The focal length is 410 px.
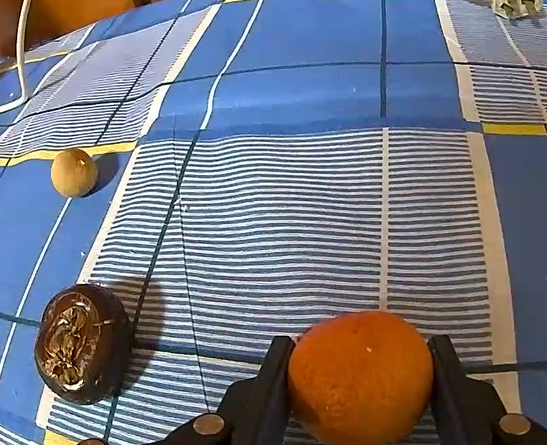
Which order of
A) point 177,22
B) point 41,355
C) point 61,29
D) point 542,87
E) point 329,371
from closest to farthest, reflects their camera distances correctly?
point 329,371 < point 41,355 < point 542,87 < point 177,22 < point 61,29

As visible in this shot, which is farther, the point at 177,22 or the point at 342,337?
the point at 177,22

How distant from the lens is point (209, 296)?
0.492 feet

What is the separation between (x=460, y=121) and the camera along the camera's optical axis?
6.58 inches

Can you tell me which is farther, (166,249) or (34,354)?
(166,249)

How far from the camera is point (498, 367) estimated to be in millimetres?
105

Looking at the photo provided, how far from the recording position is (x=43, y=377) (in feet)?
0.415

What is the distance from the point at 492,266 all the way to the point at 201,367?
0.349 feet

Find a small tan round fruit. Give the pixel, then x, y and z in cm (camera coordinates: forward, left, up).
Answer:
[73,172], at (19.7, 10.7, 2.7)

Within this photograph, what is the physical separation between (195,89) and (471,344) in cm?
19.9

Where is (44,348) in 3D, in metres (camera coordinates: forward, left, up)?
(0.129, 0.087, -0.044)

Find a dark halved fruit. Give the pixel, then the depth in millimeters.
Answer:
[81,353], 125 millimeters

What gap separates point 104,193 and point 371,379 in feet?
0.553

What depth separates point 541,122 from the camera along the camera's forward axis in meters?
0.155

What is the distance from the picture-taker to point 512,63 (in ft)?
0.604

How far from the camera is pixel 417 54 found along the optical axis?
205 mm

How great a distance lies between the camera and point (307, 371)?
0.097 meters

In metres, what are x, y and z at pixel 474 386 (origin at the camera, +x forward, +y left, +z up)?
(0.081, -0.045, -0.039)

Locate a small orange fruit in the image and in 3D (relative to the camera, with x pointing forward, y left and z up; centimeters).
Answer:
(361,379), at (9.0, -2.0, -3.7)

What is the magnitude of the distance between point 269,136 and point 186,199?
0.049 metres
